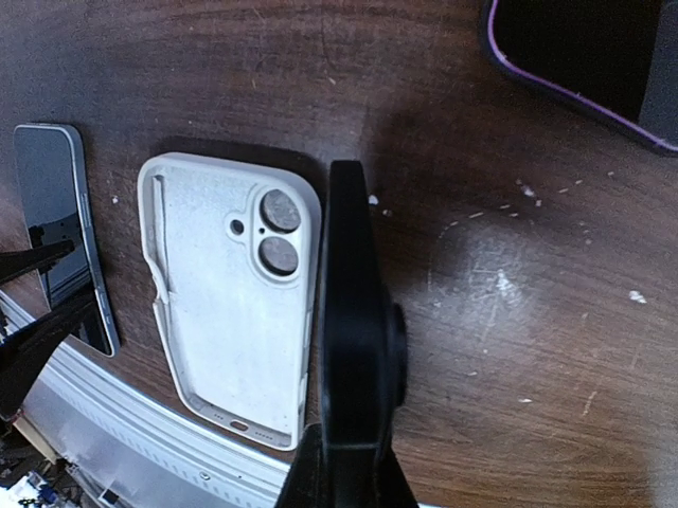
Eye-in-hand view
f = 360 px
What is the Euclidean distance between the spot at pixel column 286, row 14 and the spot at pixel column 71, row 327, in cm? ~17.1 cm
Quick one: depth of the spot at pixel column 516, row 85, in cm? ~8.6 cm
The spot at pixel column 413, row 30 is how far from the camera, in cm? ~8.7 cm
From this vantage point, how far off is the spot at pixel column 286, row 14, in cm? ~9.3 cm
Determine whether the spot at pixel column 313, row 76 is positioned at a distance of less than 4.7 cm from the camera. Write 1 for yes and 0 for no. 0
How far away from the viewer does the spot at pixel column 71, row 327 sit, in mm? ~143 mm
